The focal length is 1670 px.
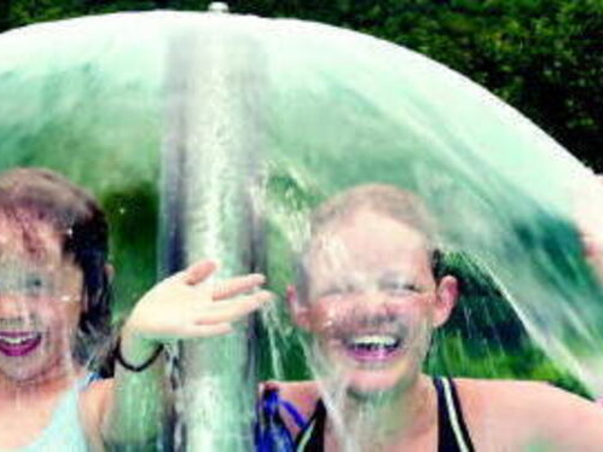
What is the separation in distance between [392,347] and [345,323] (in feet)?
0.31

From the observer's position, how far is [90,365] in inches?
128

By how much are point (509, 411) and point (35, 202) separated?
3.30 feet

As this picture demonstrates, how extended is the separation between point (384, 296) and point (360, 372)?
5.6 inches

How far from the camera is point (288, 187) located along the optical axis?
3.11 metres

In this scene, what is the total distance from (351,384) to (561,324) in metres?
0.45

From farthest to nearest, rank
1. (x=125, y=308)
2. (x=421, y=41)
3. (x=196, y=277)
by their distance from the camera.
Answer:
(x=421, y=41) → (x=125, y=308) → (x=196, y=277)

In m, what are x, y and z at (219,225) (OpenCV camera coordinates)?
(-0.14, 0.00, 2.90)

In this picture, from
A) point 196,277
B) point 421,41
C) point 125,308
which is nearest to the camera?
point 196,277

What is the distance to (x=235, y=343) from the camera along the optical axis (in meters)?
2.87

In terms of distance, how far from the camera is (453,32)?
19787mm

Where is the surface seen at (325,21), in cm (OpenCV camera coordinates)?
(33, -282, 2297)

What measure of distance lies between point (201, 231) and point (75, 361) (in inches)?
19.7

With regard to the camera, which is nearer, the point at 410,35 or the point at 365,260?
the point at 365,260

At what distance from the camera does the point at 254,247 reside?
9.78ft

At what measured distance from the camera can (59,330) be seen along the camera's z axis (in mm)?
3165

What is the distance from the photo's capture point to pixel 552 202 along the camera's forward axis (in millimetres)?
3054

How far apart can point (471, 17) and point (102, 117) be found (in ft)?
58.2

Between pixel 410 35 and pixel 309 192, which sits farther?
pixel 410 35

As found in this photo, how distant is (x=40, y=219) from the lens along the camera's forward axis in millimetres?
3223

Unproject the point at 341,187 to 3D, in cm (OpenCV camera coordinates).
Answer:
(8, -7, 315)

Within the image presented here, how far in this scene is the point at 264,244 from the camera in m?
3.04
